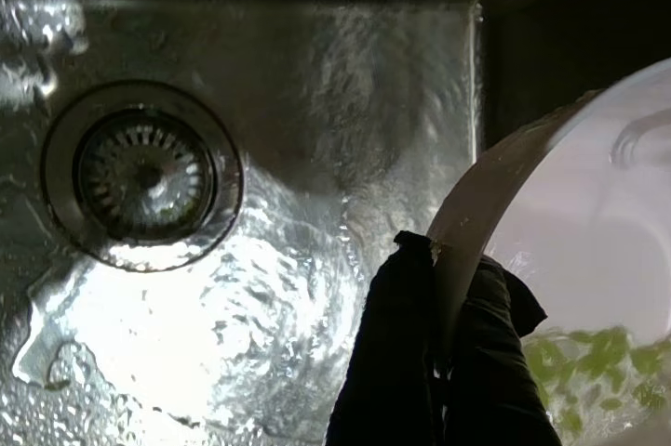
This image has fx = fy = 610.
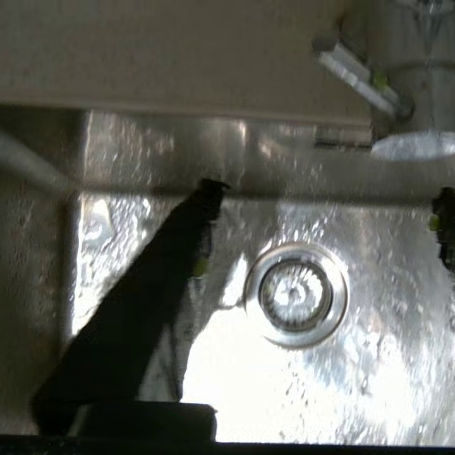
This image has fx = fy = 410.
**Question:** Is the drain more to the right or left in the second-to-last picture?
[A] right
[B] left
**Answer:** B

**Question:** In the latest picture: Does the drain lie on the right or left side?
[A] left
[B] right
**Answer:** B

